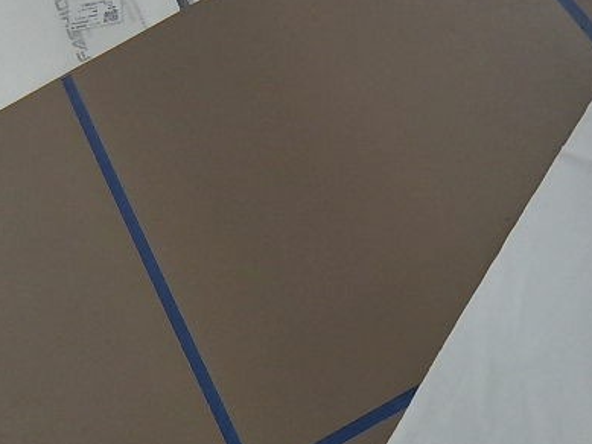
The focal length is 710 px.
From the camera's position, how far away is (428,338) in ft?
1.658

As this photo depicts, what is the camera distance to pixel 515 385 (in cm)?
48.1

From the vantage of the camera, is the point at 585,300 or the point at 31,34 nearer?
the point at 585,300

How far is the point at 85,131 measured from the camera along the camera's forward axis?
63.2cm

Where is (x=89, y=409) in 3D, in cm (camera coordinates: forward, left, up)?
(53.8, 15.7, -14.3)

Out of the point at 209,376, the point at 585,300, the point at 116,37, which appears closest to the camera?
the point at 585,300

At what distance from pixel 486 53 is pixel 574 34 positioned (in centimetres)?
7.2

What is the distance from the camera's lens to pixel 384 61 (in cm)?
59.8

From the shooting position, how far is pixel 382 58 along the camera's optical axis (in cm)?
59.9

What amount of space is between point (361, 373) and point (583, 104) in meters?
0.272

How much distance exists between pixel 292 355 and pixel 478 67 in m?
0.276

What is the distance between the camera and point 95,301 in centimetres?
57.0

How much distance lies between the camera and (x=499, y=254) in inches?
20.35

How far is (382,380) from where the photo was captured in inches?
19.74

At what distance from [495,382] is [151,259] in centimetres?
28.3

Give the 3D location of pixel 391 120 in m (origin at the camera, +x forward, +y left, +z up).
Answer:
(0.576, -0.078, 0.082)

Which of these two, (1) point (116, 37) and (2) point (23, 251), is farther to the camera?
(1) point (116, 37)

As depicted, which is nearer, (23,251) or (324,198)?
(324,198)

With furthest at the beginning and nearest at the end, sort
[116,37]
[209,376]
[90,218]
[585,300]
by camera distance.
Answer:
[116,37] → [90,218] → [209,376] → [585,300]

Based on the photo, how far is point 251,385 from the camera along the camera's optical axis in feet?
1.705

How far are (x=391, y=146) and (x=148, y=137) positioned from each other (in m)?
0.208

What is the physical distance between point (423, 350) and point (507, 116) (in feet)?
0.652

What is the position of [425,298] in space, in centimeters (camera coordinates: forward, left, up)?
(51.7, -9.6, -5.7)
